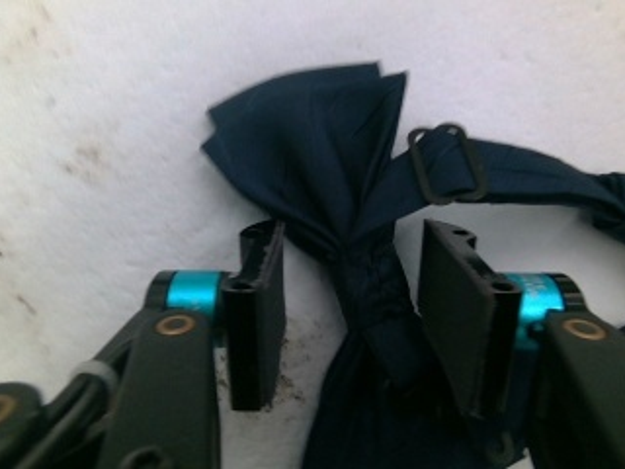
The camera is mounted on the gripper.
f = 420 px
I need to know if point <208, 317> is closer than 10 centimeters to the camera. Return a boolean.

True

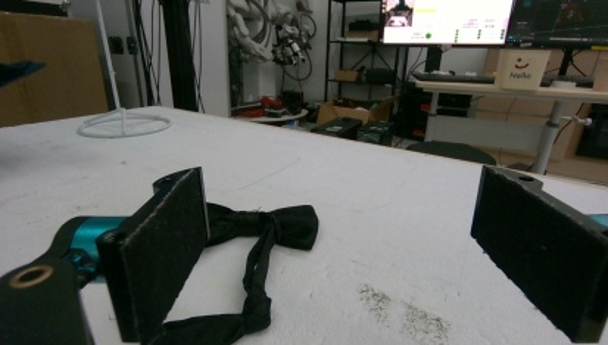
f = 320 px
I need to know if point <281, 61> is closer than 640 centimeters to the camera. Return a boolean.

True

